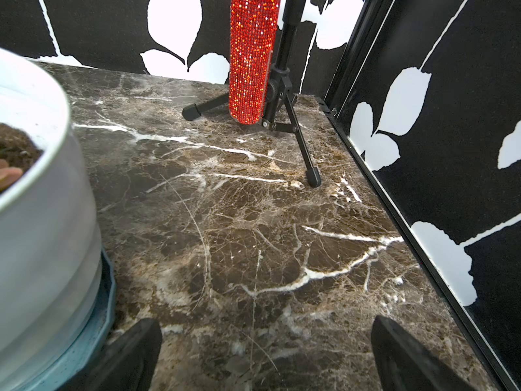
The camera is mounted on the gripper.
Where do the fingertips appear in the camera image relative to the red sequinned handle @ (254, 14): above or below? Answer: Below
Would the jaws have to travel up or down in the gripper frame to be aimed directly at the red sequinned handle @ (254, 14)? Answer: Up
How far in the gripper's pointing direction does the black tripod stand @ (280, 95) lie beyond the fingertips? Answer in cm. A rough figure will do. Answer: 22 cm
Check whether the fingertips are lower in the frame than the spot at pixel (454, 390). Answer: No
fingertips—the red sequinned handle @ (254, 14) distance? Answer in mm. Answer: 194 mm
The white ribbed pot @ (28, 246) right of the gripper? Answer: No
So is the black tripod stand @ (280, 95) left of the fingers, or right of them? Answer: Right
